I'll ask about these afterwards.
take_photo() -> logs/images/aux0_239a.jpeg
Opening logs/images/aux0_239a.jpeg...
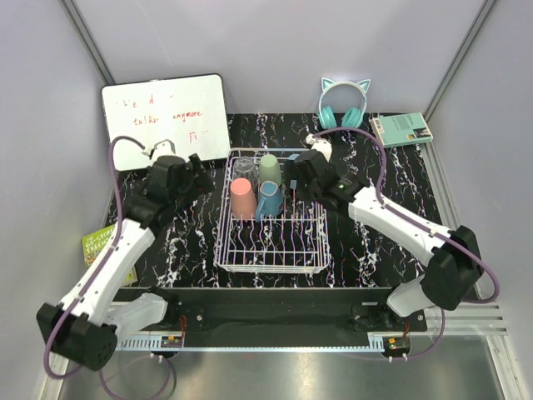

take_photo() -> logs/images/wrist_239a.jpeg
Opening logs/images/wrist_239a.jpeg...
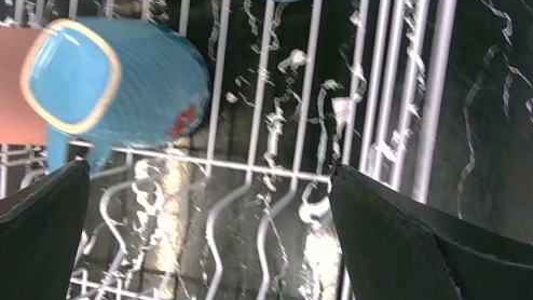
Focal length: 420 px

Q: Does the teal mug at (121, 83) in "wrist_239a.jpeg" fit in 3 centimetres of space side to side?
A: no
